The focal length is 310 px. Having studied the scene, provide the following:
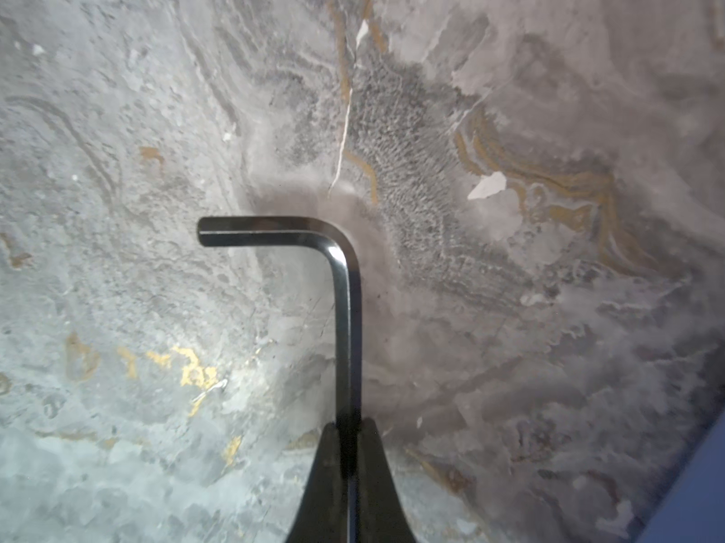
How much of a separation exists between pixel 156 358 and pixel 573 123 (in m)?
0.161

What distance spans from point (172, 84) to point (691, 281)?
0.598 ft

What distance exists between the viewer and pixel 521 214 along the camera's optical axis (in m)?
0.104

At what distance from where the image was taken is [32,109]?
9.7 cm

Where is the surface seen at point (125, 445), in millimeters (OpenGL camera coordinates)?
(-90, -62, -109)

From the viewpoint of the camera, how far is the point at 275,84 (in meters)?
0.098

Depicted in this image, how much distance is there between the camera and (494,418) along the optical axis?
11.0 centimetres

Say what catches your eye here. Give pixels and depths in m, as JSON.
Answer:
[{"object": "black hex key", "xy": [345, 306], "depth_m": 0.100}]

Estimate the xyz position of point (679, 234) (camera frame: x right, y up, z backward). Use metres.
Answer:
(0.102, 0.011, -0.106)

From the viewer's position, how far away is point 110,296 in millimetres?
103

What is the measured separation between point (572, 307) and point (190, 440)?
0.142 meters

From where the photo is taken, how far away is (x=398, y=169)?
0.102 metres

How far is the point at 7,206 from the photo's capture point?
10.0cm

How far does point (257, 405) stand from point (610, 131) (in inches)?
5.76

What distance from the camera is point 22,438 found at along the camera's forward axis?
4.23 inches
